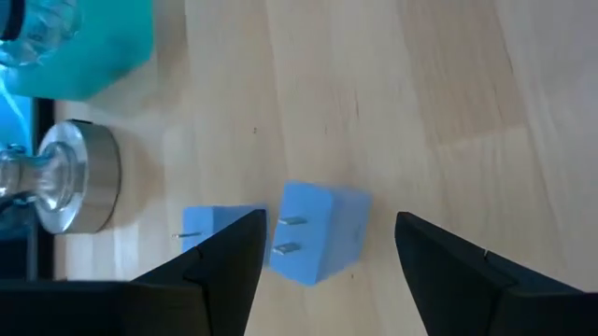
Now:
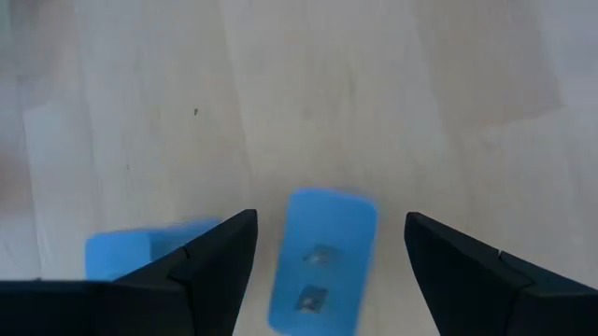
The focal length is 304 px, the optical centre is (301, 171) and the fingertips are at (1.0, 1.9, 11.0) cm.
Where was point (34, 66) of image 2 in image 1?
[170, 102]
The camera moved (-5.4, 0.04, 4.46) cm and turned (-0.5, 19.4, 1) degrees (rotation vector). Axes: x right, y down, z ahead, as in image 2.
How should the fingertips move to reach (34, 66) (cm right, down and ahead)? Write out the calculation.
In image 1: (170, 102)
Lens distortion: small, but there's too little parallax to triangulate reliably
Estimated depth ≈ 18.7 cm
Right of the camera ≈ -16.7 cm
Down from the camera ≈ -6.5 cm
From the fingertips = (right, down, depth) - fingertips = (-16.7, -6.5, 18.7) - (1.0, 1.9, 11.0) = (-17.7, -8.4, 7.7) cm
Between the fingers? no
